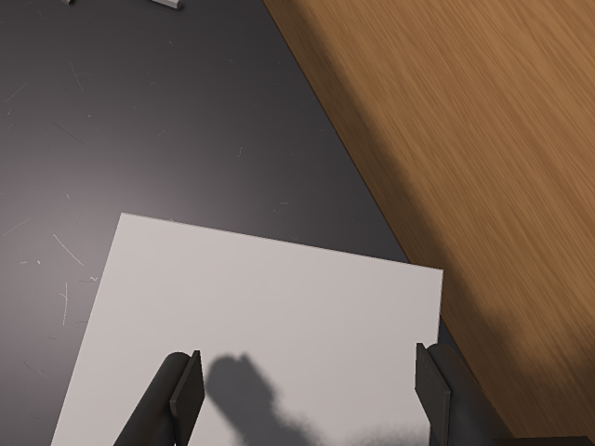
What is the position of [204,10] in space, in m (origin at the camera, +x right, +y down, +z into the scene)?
(-0.066, -0.149, 0.265)

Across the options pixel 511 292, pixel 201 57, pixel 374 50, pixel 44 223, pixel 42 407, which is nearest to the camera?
pixel 42 407

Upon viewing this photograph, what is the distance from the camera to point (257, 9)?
266mm

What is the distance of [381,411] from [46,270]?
0.650ft

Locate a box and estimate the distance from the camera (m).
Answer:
[256,338], 0.159 m

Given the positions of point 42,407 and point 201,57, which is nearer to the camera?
point 42,407

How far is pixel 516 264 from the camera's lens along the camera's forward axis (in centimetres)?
37.1

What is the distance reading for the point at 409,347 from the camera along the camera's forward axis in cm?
16.0

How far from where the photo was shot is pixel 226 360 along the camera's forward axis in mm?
157

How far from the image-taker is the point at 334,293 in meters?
0.165

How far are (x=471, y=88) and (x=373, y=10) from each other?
0.523ft

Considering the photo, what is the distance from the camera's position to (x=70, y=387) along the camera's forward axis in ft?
0.502

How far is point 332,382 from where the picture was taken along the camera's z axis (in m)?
0.156

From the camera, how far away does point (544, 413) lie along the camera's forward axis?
44.8 centimetres

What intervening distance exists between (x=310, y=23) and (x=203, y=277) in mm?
542

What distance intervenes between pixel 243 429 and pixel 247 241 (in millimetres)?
77

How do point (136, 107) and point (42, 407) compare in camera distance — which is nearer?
point (42, 407)

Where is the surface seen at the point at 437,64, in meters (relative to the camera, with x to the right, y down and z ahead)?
(0.130, -0.147, 0.350)
